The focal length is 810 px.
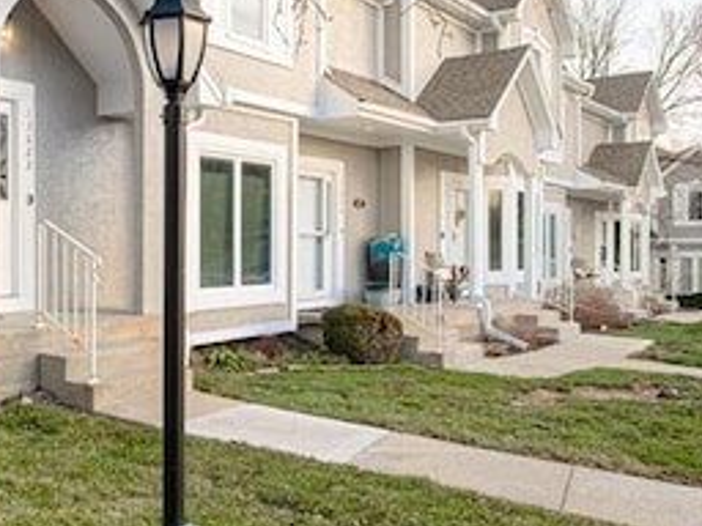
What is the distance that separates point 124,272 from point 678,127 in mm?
33504

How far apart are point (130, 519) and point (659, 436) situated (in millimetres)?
5582

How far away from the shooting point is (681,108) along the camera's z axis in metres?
35.4

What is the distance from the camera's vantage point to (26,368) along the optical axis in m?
7.85

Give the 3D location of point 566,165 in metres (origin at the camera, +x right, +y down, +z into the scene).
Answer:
(6.19, -2.87, 24.50)

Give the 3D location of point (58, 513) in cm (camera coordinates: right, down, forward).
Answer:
(-178, 152, 474)

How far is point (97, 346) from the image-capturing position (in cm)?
837

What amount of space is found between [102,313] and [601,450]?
5.64 meters

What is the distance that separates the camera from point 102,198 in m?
9.78

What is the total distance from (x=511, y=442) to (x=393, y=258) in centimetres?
825

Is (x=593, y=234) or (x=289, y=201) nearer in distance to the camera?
(x=289, y=201)

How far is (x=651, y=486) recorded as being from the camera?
6611 millimetres

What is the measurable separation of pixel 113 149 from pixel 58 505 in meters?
5.90

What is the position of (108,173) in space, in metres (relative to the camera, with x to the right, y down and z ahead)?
(-3.05, -1.11, 9.82)

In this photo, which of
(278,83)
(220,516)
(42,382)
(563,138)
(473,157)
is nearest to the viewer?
(220,516)

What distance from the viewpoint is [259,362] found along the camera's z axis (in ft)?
37.6

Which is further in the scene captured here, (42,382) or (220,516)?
(42,382)

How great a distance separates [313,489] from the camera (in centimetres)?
573

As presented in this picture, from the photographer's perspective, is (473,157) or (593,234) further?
(593,234)

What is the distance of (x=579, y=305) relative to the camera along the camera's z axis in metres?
21.5

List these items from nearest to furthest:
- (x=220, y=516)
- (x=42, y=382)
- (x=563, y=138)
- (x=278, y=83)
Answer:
(x=220, y=516) < (x=42, y=382) < (x=278, y=83) < (x=563, y=138)

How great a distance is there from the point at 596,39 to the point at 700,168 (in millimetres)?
9722

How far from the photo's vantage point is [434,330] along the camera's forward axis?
13.6 meters
